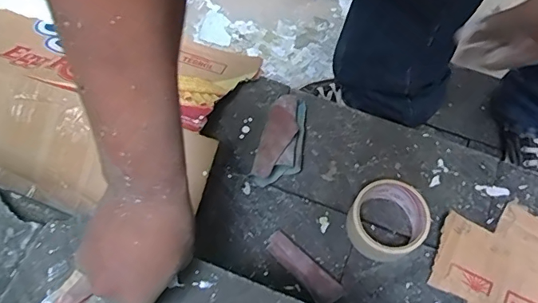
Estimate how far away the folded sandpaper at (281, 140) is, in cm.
60.7
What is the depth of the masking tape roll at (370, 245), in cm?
55.9
